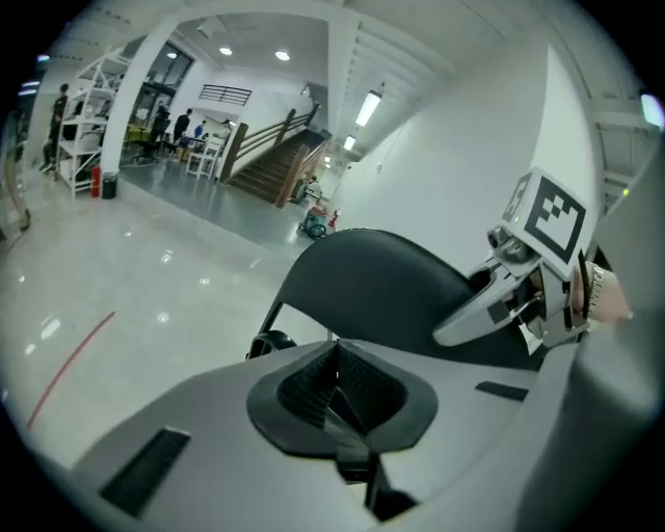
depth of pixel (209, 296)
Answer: 98.1 cm.
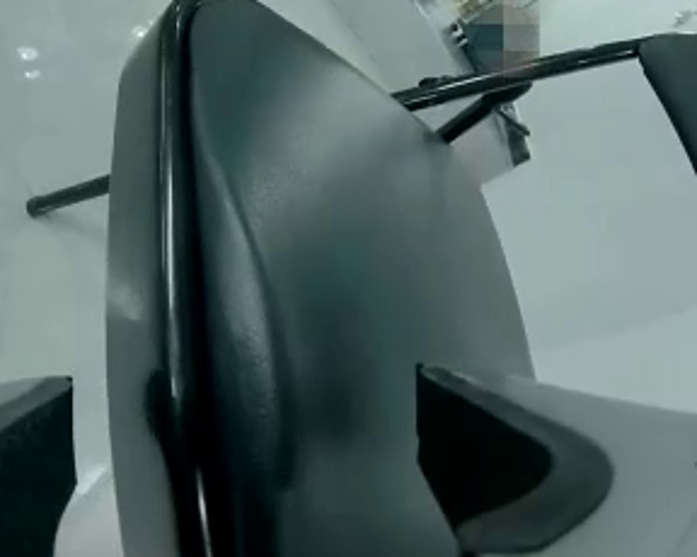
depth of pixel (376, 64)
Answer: 147.5 cm.
